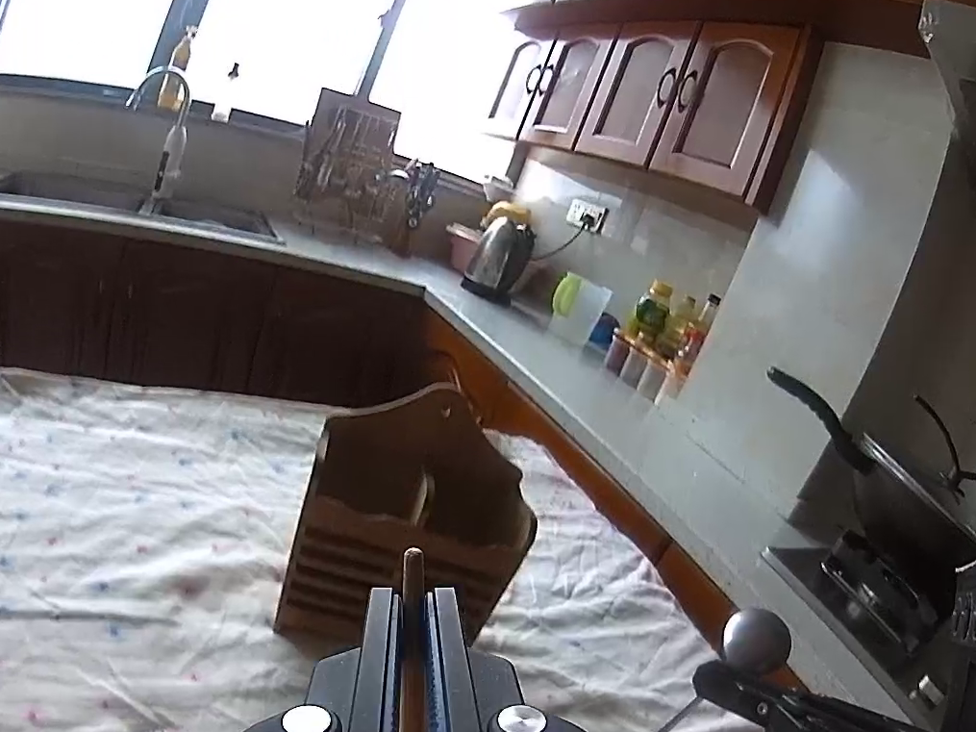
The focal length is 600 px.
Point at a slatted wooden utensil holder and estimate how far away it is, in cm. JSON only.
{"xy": [401, 476], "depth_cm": 40.0}
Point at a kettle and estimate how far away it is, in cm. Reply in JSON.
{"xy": [502, 255], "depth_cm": 159.7}
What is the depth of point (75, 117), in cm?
135.6
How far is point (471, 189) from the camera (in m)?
2.013
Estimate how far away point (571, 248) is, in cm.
193.5
